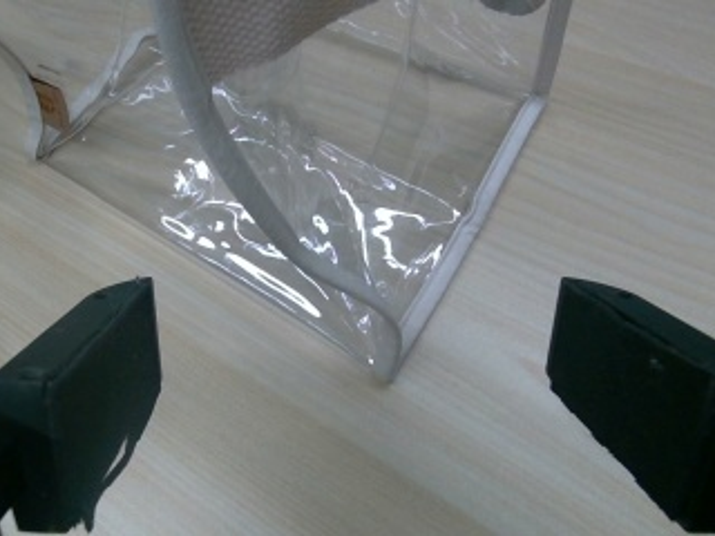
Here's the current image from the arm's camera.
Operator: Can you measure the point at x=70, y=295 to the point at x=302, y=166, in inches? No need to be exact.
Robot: 6
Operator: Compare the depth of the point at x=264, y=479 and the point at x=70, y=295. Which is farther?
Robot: point at x=70, y=295
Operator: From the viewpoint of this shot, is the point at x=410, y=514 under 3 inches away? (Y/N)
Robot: N.
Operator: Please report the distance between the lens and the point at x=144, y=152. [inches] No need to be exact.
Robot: 11
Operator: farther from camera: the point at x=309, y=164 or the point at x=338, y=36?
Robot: point at x=338, y=36
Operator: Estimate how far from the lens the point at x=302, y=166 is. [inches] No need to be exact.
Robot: 11
